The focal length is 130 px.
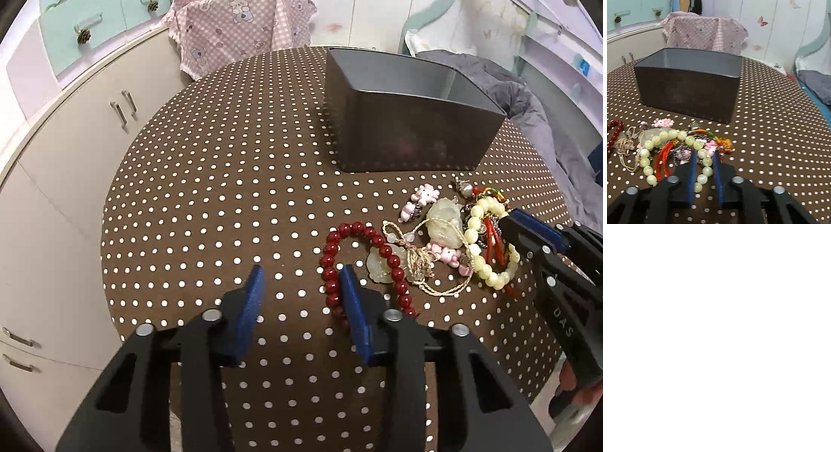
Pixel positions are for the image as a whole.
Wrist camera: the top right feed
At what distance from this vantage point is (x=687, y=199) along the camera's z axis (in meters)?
0.06

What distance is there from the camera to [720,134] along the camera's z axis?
164 mm

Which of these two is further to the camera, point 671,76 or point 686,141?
point 671,76

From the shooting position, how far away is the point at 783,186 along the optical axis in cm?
11.7

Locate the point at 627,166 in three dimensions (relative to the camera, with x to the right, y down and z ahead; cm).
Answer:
(-9.5, 5.6, 10.8)

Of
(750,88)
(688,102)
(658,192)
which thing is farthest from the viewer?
(750,88)

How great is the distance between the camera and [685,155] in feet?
0.40

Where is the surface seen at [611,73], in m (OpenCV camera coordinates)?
(-0.290, -0.112, 0.271)

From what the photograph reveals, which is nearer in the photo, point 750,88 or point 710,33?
point 750,88

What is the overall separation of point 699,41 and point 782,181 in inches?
41.64

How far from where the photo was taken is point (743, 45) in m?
1.52

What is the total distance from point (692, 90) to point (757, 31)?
5.283ft

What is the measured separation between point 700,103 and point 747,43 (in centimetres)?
161.1

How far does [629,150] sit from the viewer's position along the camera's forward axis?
12.6cm

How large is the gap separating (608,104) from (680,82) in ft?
0.49

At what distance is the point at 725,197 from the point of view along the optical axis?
6.3 cm

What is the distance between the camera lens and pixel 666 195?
0.06 meters

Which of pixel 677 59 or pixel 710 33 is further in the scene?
pixel 710 33

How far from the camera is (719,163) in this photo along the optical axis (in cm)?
9.5

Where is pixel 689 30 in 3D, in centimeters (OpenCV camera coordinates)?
(-21.4, -65.4, 91.6)

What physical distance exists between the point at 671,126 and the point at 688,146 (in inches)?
1.86

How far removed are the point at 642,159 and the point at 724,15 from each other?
174.1cm

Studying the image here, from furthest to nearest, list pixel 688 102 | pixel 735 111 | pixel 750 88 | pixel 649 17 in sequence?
pixel 649 17
pixel 750 88
pixel 735 111
pixel 688 102
